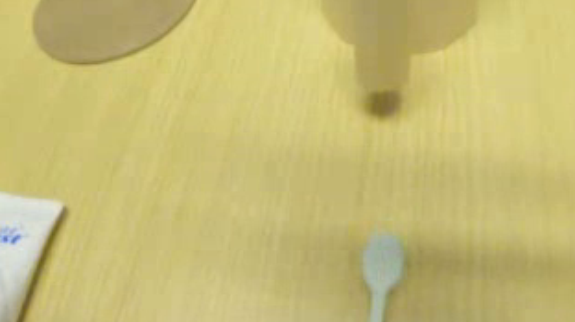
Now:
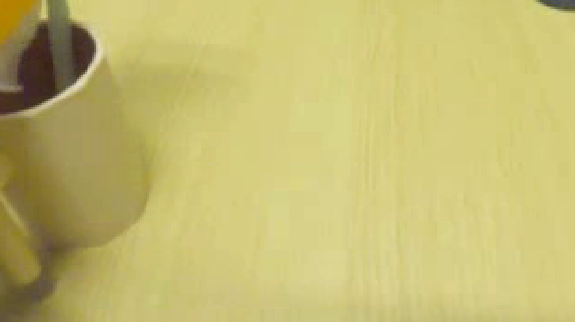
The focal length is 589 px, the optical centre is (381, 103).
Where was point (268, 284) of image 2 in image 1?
out of view
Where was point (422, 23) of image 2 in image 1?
out of view
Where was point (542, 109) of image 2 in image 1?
out of view
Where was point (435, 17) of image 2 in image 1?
out of view
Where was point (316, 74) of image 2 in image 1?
out of view
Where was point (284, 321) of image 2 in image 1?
out of view
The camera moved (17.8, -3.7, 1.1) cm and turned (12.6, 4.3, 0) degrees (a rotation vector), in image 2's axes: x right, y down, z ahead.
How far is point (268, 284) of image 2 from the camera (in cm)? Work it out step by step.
Match in image 1: out of view, so can't triangulate
Depth ≈ 23.9 cm
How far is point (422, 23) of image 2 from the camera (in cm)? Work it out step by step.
Match in image 1: out of view, so can't triangulate
Depth ≈ 41.9 cm
